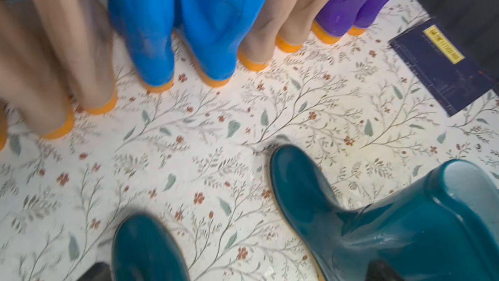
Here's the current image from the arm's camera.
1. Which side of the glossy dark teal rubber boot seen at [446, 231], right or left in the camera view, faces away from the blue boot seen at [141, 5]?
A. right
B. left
A
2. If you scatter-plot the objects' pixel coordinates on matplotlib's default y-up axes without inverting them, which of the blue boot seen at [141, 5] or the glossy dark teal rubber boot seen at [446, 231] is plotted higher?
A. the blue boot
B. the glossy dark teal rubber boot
B
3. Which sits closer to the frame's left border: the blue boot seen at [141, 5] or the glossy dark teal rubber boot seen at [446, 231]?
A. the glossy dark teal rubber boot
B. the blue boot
B
